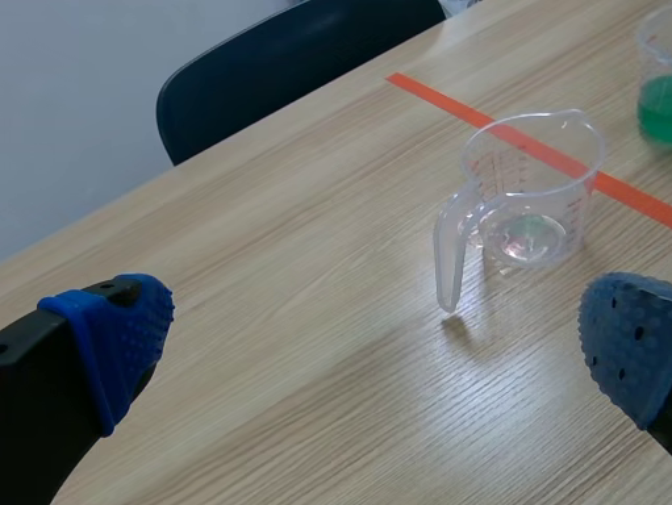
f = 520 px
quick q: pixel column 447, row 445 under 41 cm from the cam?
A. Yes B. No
A
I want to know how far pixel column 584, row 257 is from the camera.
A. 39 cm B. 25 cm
A
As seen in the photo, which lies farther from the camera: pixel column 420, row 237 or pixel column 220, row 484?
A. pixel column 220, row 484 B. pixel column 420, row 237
B
